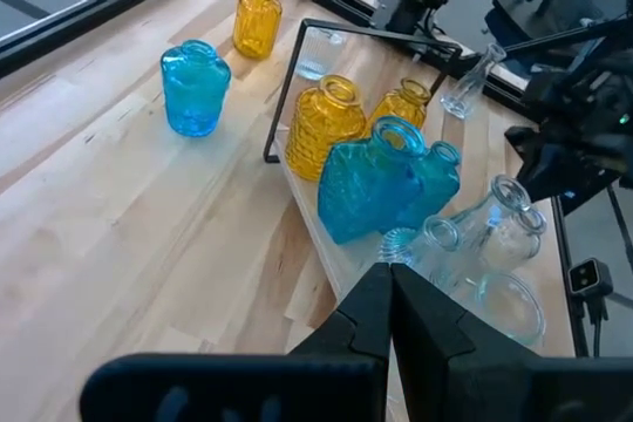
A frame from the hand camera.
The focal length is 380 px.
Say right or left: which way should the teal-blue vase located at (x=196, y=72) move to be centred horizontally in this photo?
Right.

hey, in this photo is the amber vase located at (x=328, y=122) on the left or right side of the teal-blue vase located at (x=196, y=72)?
Right.

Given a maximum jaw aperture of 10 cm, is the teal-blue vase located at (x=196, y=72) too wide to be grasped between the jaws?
No.

